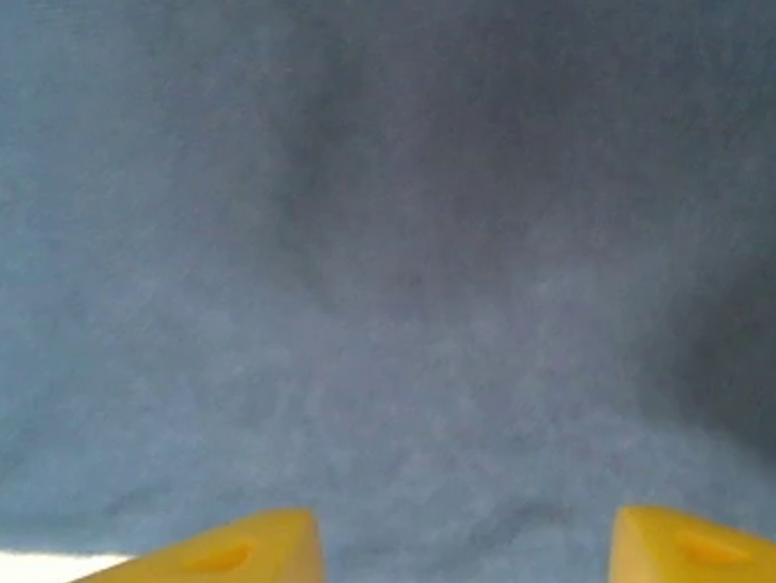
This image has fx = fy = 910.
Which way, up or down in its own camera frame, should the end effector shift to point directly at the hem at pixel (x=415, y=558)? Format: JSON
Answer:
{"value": "down"}
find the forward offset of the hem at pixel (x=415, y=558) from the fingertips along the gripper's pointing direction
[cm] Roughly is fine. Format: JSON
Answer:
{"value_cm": 3}
